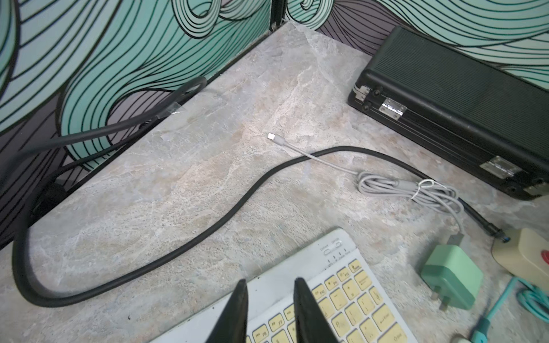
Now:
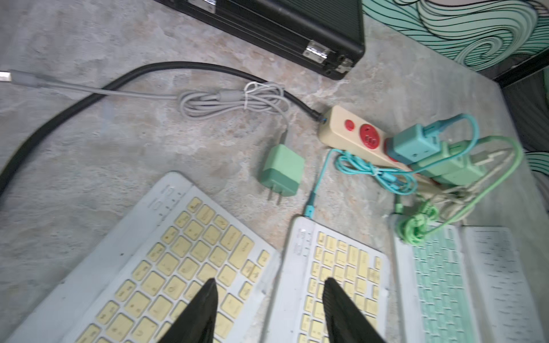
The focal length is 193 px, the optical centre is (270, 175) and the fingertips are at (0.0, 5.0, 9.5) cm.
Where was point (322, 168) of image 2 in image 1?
[499, 294]
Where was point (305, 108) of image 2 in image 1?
[478, 218]
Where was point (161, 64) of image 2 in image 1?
[350, 147]
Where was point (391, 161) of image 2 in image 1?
out of view
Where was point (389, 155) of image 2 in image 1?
out of view
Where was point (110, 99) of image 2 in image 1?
[310, 161]
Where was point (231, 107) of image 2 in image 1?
[399, 193]
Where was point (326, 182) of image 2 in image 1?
[504, 314]
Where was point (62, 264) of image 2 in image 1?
[258, 263]
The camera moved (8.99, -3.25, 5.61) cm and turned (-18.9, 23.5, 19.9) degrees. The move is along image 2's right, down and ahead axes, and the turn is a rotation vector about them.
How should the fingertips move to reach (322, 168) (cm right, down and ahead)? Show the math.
Same point in image 1: (499, 294)
Lens distortion: small
Without the rotation = (499, 294) rotated by (18.9, -23.5, -19.9) degrees = (366, 155)
Disparity in x = 366 - 322 = 44 px
Pixels from centre = 366 - 270 = 96 px
Depth = (focal length * move right - pixels from centre * move ahead) / disparity = (193 * 8.99 - 96 * 5.61) / 44 = (1735.07 - 538.56) / 44 = 1196.51 / 44 = 27.2 cm
Right of the camera = (x - centre x) * depth / focal length = (322 - 270) * 27.2 / 193 = 7.3 cm
Down from the camera = (y - centre y) * depth / focal length = (168 - 175) * 27.2 / 193 = -1.0 cm
Offset = (right, down, depth) - fingertips = (7.3, -1.0, 27.2) - (0.0, 5.0, 9.5) = (7.3, -6.0, 17.7) cm
Is that point where the fingertips would close? no
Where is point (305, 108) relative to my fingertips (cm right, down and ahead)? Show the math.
Same point in image 1: (478, 218)
Lens distortion: small
Without the rotation = (478, 218) rotated by (18.9, -23.5, -19.9) degrees = (351, 107)
Disparity in x = 351 - 305 = 46 px
Pixels from centre = 351 - 270 = 81 px
Depth = (focal length * move right - pixels from centre * move ahead) / disparity = (193 * 8.99 - 81 * 5.61) / 46 = (1735.07 - 454.41) / 46 = 1280.66 / 46 = 27.8 cm
Right of the camera ≈ 5.1 cm
Down from the camera ≈ -9.0 cm
Offset = (right, down, depth) - fingertips = (5.1, -9.0, 27.8) - (0.0, 5.0, 9.5) = (5.1, -14.0, 18.3) cm
Is that point where the fingertips would close? no
